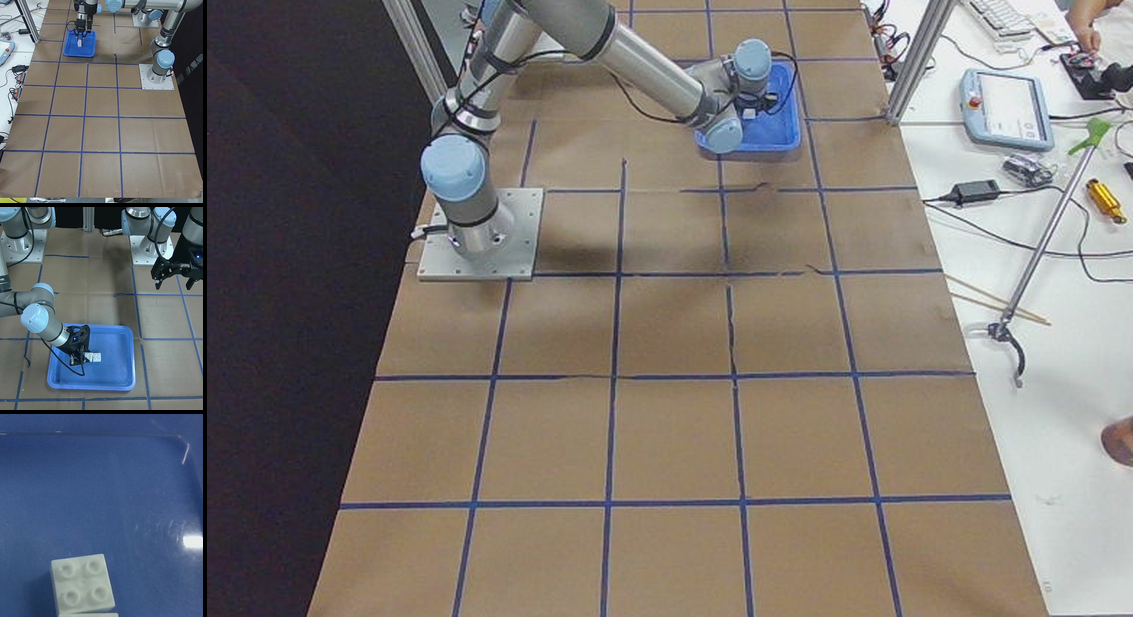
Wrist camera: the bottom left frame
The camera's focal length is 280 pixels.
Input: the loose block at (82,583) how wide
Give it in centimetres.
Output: roughly 3.2cm
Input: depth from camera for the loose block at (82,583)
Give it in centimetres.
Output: roughly 16.1cm
